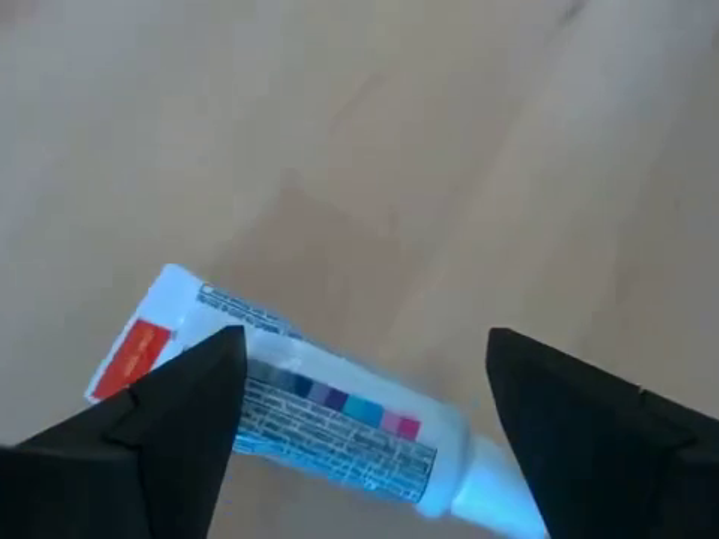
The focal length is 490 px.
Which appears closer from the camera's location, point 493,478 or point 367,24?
point 493,478

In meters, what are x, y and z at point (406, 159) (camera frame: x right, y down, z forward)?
(0.014, -0.034, 0.153)

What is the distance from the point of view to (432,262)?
0.14 m

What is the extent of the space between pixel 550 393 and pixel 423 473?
0.03 m

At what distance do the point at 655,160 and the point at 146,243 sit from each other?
170mm

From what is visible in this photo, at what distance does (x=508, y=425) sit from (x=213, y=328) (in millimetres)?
66

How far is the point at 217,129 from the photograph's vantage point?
0.14 m

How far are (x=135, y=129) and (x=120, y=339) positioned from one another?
0.07m

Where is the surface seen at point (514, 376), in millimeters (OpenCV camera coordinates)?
(30, 21, 96)

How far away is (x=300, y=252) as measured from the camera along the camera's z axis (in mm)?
134

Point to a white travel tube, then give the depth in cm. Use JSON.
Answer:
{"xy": [328, 412], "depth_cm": 10.2}

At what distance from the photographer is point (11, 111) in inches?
5.14

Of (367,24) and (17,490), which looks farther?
(367,24)

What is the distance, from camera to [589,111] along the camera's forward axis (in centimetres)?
17.8

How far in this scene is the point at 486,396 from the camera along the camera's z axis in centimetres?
13.0

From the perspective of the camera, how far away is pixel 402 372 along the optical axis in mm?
128

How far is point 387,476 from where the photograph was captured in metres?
0.10

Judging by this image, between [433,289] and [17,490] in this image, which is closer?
[17,490]
